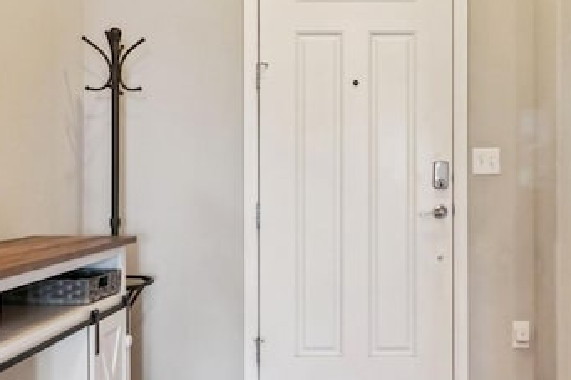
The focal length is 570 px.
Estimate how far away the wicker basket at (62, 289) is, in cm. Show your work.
Endpoints: (2, 294), (121, 283)
True size ≈ 39.6 cm
Size in pixels = √((121 − 2)² + (294 − 283)²) = 120 px
Distance from the camera = focal length × true size / size in pixels = 570 × 39.6 / 120 = 188.1 cm
